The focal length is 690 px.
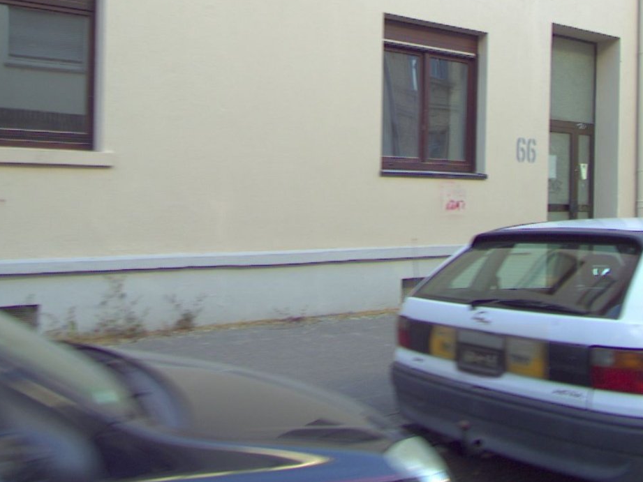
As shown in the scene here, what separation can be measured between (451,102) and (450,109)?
0.08 m

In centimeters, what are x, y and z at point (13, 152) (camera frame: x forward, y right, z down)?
(517, -245, -67)

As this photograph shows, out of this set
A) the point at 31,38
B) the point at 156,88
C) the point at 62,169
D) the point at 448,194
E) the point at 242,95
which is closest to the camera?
the point at 62,169

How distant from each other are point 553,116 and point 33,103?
7.47 meters

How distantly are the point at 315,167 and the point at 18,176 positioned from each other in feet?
9.73

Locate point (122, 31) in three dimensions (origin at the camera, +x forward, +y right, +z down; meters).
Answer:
(5.67, -1.72, -1.74)

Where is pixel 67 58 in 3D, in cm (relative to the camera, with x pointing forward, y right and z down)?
(906, -353, -243)

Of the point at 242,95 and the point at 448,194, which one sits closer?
the point at 242,95

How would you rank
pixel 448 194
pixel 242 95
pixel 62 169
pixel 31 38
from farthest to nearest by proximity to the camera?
pixel 31 38, pixel 448 194, pixel 242 95, pixel 62 169

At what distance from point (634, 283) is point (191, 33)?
4.25m

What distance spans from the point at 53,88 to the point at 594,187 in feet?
26.1

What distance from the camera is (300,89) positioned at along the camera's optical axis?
6843 millimetres

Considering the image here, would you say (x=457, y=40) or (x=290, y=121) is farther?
(x=457, y=40)

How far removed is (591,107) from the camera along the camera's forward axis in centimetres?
1038

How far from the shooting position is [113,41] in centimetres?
560

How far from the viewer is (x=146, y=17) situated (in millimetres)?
5778

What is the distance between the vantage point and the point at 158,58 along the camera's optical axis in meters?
5.86

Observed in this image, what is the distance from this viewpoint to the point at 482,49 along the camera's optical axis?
333 inches

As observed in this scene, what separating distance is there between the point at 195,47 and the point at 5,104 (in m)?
5.04

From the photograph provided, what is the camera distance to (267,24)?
6535mm

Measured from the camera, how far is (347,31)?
712cm

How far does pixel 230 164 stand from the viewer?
21.1ft

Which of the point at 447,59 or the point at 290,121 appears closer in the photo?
the point at 290,121
